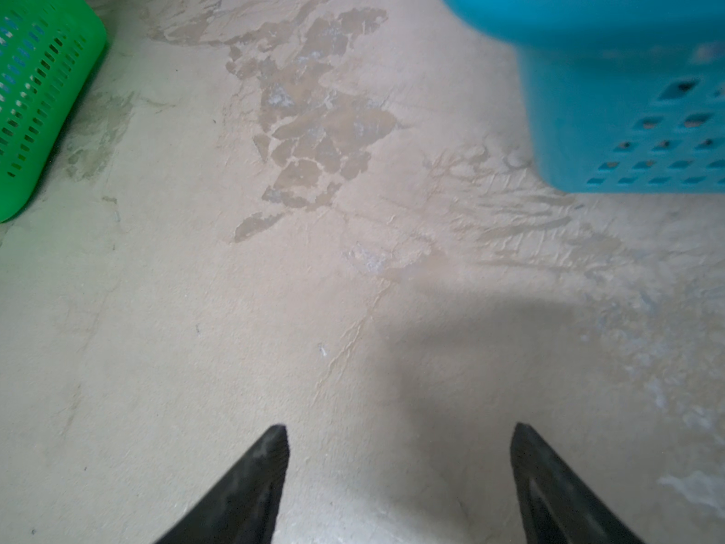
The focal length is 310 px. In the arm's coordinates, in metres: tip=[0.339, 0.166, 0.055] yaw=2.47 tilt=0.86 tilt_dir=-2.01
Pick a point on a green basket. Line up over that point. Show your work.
Green basket: at (33, 42)
Where the gripper would land: (421, 432)
Offset right in the image ≈ -0.275 m
Offset up in the image ≈ 0.249 m
Image right, in the arm's axes = (cos(yaw), sin(yaw)) = (cos(2.47), sin(2.47)) = (-0.783, 0.622)
Image up, in the arm's axes = (-sin(yaw), cos(yaw)) = (-0.622, -0.783)
Move = offset right × image right + offset up × image up = -0.275 × (-0.783, 0.622) + 0.249 × (-0.622, -0.783) = (0.060, -0.366) m
New position = tip + move = (0.339, 0.166) + (0.060, -0.366) = (0.399, -0.200) m
Distance to move = √(0.060² + (-0.366)²) = 0.371 m
Lined up to begin with (within 0.02 m)? 0.371 ≥ 0.02, so no
